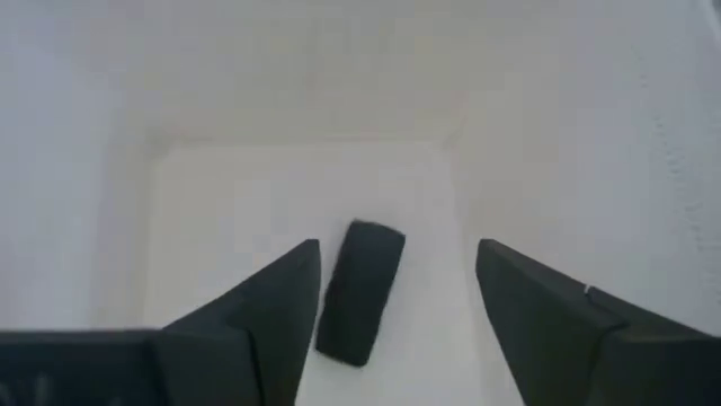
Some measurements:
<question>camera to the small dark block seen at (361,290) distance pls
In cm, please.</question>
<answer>26.6 centimetres</answer>
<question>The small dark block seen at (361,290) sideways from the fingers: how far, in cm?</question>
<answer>1.0 centimetres left</answer>
